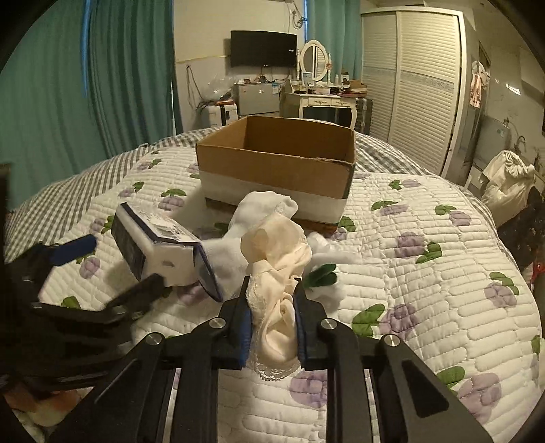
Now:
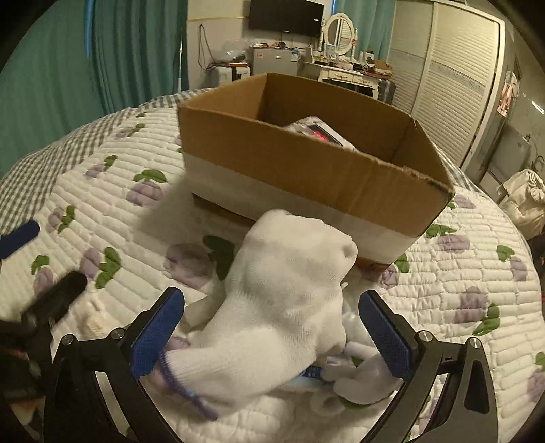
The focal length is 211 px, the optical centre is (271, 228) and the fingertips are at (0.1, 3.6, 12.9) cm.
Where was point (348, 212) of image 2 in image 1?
[294, 189]
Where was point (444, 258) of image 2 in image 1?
[383, 219]
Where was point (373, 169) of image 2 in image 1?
[299, 162]
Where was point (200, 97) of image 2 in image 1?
[208, 137]
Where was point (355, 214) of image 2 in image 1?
[298, 190]
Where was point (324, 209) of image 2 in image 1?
[282, 190]
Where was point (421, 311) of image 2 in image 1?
[364, 251]
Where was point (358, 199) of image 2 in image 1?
[298, 180]
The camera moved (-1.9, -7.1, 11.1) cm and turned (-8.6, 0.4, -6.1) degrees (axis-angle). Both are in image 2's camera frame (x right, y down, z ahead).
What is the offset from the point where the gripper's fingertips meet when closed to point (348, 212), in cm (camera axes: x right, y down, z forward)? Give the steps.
In image 1: (294, 189)
Lens distortion: small
Corrected for the turn = (294, 189) rotated by (8.6, -0.4, 6.1) degrees = (299, 158)
Disparity in y = 158 − 212 = -54 px
Pixels from centre = 158 − 228 = -70 px
Depth = (focal length × move down − pixels from centre × move ahead) ÷ disparity = (211 × (-7.1) − (-70) × 11.1) ÷ (-54) = (-1498.1 − (-777)) ÷ (-54) = -721.1 ÷ (-54) = 13.4 cm
Right of the camera ≈ 5.1 cm
Down from the camera ≈ -1.1 cm
Offset = (right, down, depth) − fingertips = (5.1, -1.1, 13.4) − (0.1, 3.6, 12.9) = (5.0, -4.7, 0.5) cm
Is that point where the fingertips would close? no
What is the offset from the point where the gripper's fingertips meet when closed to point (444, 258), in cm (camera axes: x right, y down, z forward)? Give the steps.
In image 1: (383, 219)
Lens distortion: too large to triangulate
Depth by eye ≈ 17.2 cm
Right of the camera ≈ 19.0 cm
Down from the camera ≈ 3.3 cm
Offset = (right, down, depth) − fingertips = (19.0, 3.3, 17.2) − (0.1, 3.6, 12.9) = (18.9, -0.3, 4.3) cm
Is that point where the fingertips would close? no
